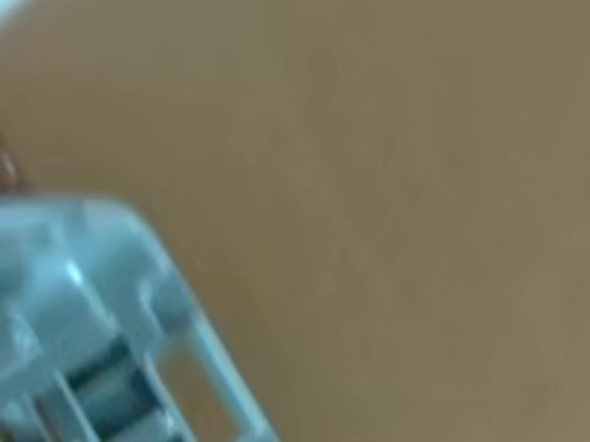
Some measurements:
Operator: I need to know if point column 183, row 319 is closer than 9 inches to the camera.
Robot: Nope.
Operator: I need to know if point column 27, row 247 is closer than 8 inches to the camera.
Robot: Nope.
Operator: I need to know if point column 137, row 371 is closer than 40 inches to the camera.
Robot: Yep.
Operator: I need to know if point column 574, row 137 is closer than 40 inches to the camera.
Robot: Yep.
Operator: I need to know if point column 342, row 4 is closer than 11 inches to the camera.
Robot: Nope.
